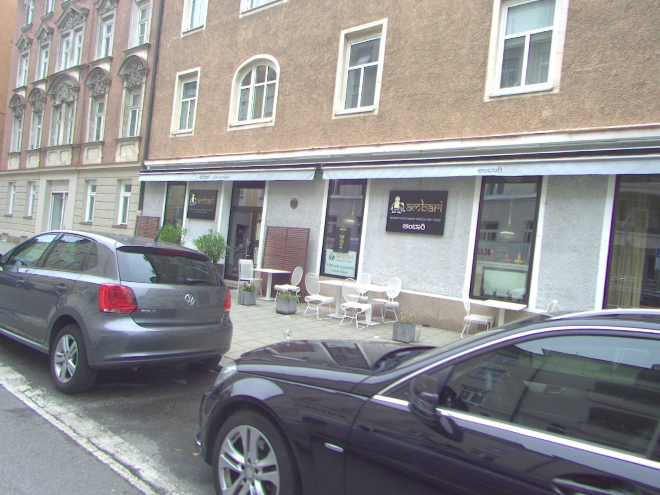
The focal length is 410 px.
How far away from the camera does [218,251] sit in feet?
34.1

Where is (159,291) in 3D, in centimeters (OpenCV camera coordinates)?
(-159, 40, 385)

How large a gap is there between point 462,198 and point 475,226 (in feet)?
2.09

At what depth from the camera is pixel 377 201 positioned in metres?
9.55

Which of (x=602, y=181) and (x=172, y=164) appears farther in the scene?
(x=172, y=164)

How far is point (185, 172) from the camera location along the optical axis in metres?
13.5

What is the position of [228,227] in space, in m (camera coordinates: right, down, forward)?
(-3.19, -0.62, 12.98)

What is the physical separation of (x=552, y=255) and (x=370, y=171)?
415 cm

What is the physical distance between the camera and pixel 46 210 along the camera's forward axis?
2029 centimetres

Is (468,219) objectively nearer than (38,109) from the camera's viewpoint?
Yes

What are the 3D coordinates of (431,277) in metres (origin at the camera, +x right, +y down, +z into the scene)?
(2.19, 0.62, 8.68)

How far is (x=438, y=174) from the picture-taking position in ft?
27.5

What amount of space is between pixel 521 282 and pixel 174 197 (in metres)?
11.8

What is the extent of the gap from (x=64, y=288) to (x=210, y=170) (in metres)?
9.35

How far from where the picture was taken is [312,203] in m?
10.7

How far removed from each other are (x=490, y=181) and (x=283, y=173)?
17.2 ft

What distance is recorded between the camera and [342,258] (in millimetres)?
10033

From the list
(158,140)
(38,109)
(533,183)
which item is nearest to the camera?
(533,183)

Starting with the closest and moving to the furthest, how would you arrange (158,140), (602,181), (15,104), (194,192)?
(602,181), (194,192), (158,140), (15,104)

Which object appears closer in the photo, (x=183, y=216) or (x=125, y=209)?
(x=183, y=216)

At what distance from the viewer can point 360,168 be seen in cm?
950

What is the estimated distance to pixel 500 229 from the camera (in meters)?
12.9

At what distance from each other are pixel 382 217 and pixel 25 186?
69.8ft
